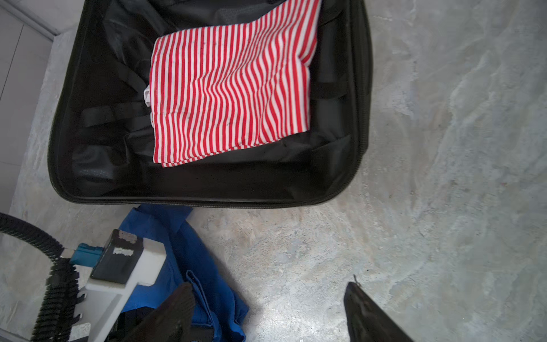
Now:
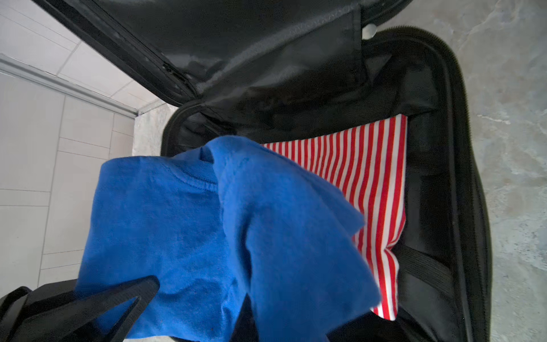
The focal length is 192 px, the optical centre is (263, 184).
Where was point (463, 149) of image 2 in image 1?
out of view
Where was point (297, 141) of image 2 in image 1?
[238, 26]
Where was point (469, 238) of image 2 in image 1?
[356, 35]
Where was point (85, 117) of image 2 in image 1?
out of view
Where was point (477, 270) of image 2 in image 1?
[361, 56]
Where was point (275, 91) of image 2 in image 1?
out of view
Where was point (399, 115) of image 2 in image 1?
out of view
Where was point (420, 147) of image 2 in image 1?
[332, 3]
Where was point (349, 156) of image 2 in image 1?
[281, 23]
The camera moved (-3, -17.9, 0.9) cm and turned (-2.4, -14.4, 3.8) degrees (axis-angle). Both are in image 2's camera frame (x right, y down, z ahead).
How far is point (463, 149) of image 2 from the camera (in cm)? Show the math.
Same point in image 1: out of view, so can't triangulate
Depth: about 14.3 cm
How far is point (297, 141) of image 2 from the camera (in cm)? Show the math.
Same point in image 1: (238, 26)
Lens distortion: small, but non-square pixels can throw off triangulation
Depth: about 27.5 cm
